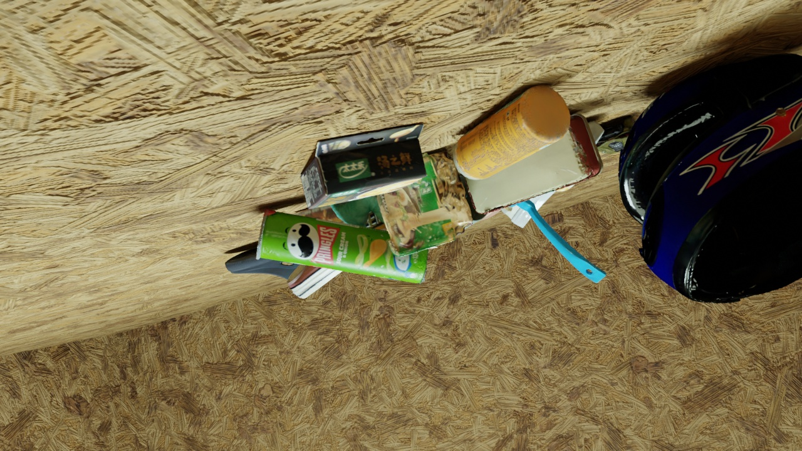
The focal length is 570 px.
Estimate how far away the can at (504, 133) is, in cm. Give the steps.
Opposite edges: (455, 165), (566, 104)
True size across the view ≈ 13.5 cm
Size in the image = sqrt((566 - 455)^2 + (165 - 104)^2) = 127 px
Distance = focal length * true size / size in the image = 570 * 13.5 / 127 = 60.6 cm
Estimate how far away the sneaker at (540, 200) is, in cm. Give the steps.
Opposite edges: (511, 222), (604, 130)
True size across the view ≈ 20.0 cm
Size in the image = sqrt((604 - 511)^2 + (222 - 130)^2) = 131 px
Distance = focal length * true size / size in the image = 570 * 20.0 / 131 = 87.0 cm
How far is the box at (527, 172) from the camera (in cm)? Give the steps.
Opposite edges: (468, 190), (595, 139)
True size across the view ≈ 17.8 cm
Size in the image = sqrt((595 - 468)^2 + (190 - 139)^2) = 137 px
Distance = focal length * true size / size in the image = 570 * 17.8 / 137 = 74.1 cm
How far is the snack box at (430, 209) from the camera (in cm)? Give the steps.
Opposite edges: (425, 155), (449, 242)
True size across the view ≈ 12.2 cm
Size in the image = sqrt((449 - 425)^2 + (242 - 155)^2) = 90 px
Distance = focal length * true size / size in the image = 570 * 12.2 / 90 = 77.3 cm
